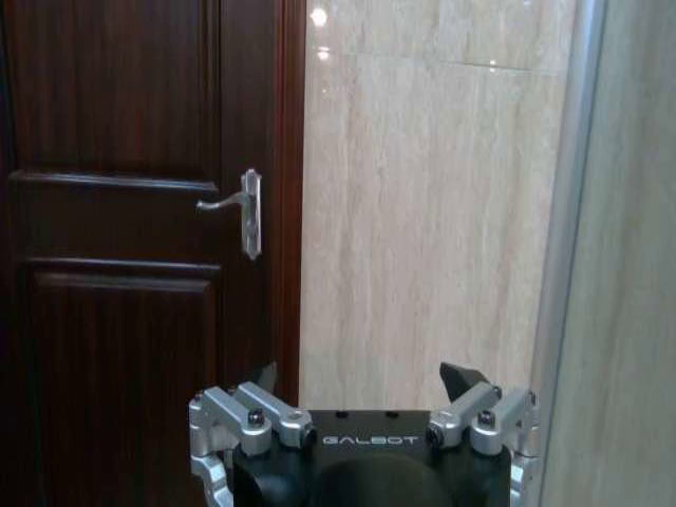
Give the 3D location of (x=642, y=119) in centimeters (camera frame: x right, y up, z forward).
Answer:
(57.2, 19.7, 64.7)

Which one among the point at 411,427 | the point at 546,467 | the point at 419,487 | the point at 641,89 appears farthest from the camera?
the point at 546,467

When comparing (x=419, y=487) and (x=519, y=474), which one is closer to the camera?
(x=419, y=487)

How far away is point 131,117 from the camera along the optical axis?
2.381 ft

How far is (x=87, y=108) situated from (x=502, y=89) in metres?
0.85

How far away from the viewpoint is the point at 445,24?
64.1 cm

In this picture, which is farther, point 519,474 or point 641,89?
point 641,89

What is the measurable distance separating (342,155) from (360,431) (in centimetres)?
56.4

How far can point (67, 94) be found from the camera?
714 millimetres

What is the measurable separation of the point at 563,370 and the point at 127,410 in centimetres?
98.9

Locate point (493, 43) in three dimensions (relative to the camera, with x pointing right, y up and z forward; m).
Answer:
(0.289, 0.307, 0.650)

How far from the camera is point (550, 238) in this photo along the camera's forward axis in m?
0.69

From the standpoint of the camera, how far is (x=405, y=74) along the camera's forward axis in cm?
64.8

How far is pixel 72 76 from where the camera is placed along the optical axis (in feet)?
2.33

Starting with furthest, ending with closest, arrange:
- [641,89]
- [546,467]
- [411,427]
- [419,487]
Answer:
[546,467]
[641,89]
[411,427]
[419,487]

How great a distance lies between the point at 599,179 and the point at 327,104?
0.53 meters

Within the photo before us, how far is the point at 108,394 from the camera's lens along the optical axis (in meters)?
0.80

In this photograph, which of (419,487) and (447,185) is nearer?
(419,487)

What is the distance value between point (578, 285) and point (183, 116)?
34.00 inches

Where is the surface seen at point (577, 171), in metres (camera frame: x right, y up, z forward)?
(0.452, 0.125, 0.653)

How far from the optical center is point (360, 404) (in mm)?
728

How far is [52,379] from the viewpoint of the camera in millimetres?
792

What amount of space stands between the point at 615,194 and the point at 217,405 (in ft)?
2.63
